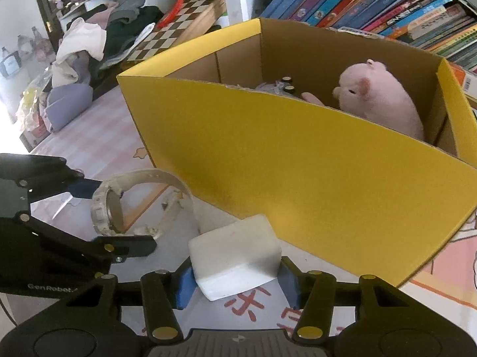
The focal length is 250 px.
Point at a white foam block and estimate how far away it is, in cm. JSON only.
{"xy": [237, 257], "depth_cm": 12.1}
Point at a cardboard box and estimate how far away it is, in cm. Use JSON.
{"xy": [369, 198], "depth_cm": 10.4}
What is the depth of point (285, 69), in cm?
28.8
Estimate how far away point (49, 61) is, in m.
1.531
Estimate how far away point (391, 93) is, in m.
0.159
